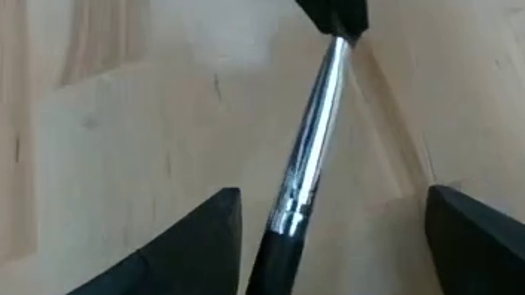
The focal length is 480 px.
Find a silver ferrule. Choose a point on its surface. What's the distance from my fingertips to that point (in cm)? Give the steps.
Where the fingertips would meet: pixel (345, 210), depth ≈ 10.9 cm
Silver ferrule: pixel (293, 206), depth ≈ 8.9 cm
Ahead = object depth - fingertip depth = 8.9 - 10.9 = -2.0 cm
Right of the fingertips ≈ -1.1 cm
Down from the fingertips ≈ -0.4 cm
Total distance = sqrt(ahead^2 + right^2 + down^2) = sqrt((-2.0)^2 + (-1.1)^2 + (-0.4)^2) = 2.3 cm
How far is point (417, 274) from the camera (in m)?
0.107
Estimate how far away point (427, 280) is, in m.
0.106
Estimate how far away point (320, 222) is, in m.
0.116
